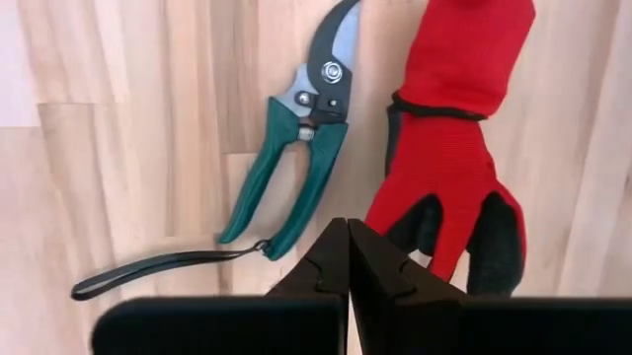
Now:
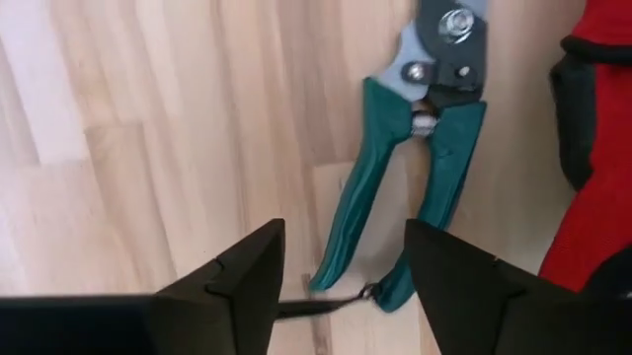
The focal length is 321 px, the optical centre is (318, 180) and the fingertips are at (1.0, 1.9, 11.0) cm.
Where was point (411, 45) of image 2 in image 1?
[302, 80]
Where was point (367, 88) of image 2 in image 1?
[271, 104]
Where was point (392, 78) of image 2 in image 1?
[288, 100]
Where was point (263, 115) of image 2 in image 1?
[194, 112]
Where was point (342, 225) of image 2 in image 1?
[245, 197]
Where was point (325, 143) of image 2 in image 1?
[239, 136]
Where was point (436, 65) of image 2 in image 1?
[317, 96]
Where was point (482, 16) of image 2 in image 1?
[349, 68]
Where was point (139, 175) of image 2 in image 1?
[85, 145]
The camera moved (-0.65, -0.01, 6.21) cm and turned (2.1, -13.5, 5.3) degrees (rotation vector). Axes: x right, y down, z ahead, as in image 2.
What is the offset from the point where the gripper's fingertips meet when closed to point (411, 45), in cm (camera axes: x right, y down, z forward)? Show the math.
In image 1: (302, 80)
Lens distortion: small
Corrected for the turn = (302, 80) rotated by (-2.1, 13.5, -5.3) degrees = (369, 90)
Shift in y = 90 - 45 = 45 px
Pixels from centre = 90 - 180 = -90 px
Depth = (focal length * move down - pixels from centre * move ahead) / shift = (321 * (-0.01) - (-90) * 6.21) / 45 = (-3.21 - (-558.9)) / 45 = 555.69 / 45 = 12.3 cm
Right of the camera = (x - centre x) * depth / focal length = (411 - 318) * 12.3 / 321 = 3.6 cm
Down from the camera = (y - centre y) * depth / focal length = (45 - 180) * 12.3 / 321 = -5.2 cm
Offset = (right, down, depth) - fingertips = (3.6, -5.2, 12.3) - (1.0, 1.9, 11.0) = (2.6, -7.1, 1.3) cm
Between the fingers? no
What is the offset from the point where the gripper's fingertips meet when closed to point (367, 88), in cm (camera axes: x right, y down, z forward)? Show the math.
In image 1: (271, 104)
Lens distortion: small
Corrected for the turn = (271, 104) rotated by (-2.1, 13.5, -5.3) degrees = (341, 118)
Shift in y = 118 - 88 = 30 px
Pixels from centre = 118 - 180 = -62 px
Depth = (focal length * move down - pixels from centre * move ahead) / shift = (321 * (-0.01) - (-62) * 6.21) / 30 = (-3.21 - (-385.02)) / 30 = 381.81 / 30 = 12.7 cm
Right of the camera = (x - centre x) * depth / focal length = (367 - 318) * 12.7 / 321 = 1.9 cm
Down from the camera = (y - centre y) * depth / focal length = (88 - 180) * 12.7 / 321 = -3.6 cm
Offset = (right, down, depth) - fingertips = (1.9, -3.6, 12.7) - (1.0, 1.9, 11.0) = (0.9, -5.5, 1.7) cm
Between the fingers? no
